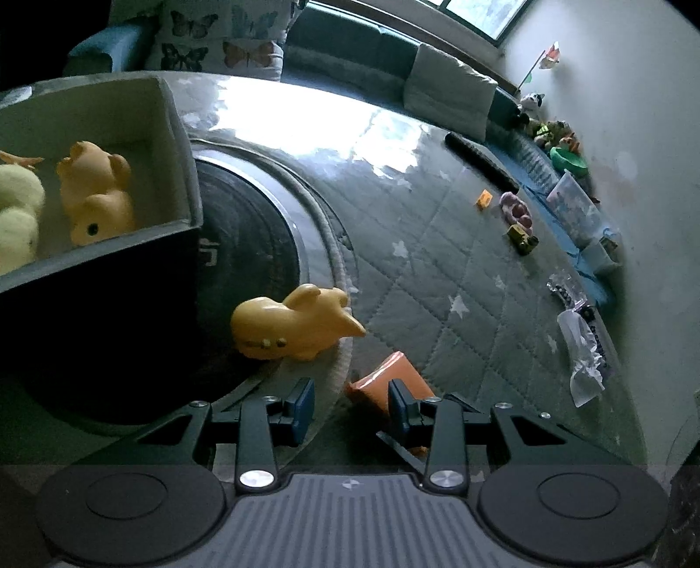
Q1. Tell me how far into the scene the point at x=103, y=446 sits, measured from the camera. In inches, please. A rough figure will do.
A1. Around 5 inches.

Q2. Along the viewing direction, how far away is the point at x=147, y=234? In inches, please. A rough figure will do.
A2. 4 inches or so.

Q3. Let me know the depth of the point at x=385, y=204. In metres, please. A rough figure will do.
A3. Estimated at 0.31 metres.

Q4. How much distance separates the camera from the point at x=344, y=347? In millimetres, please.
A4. Depth: 204 millimetres.

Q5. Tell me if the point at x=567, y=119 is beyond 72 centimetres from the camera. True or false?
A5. true

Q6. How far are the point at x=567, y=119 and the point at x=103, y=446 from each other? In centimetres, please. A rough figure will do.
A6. About 250 centimetres, straight-line.

